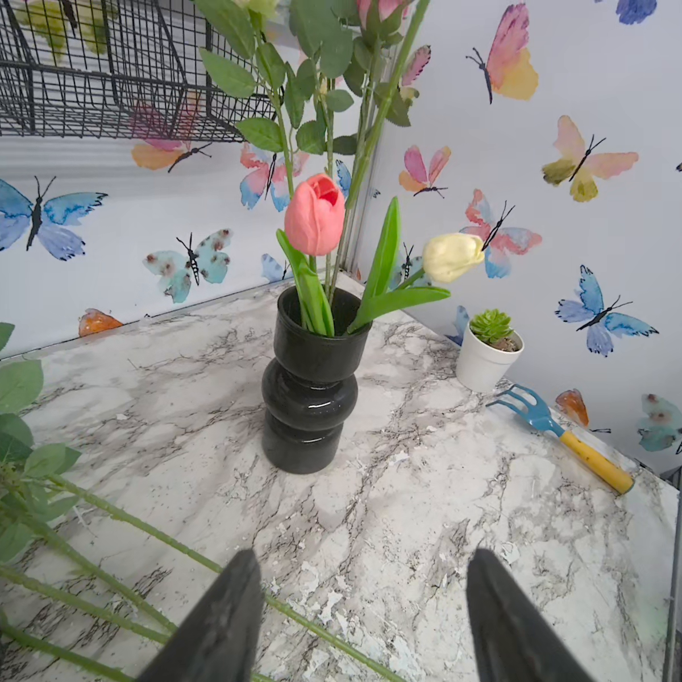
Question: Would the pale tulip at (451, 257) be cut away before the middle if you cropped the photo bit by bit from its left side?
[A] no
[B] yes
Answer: [A] no

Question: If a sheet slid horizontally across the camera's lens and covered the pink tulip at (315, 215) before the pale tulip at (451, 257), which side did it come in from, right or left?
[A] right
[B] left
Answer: [B] left

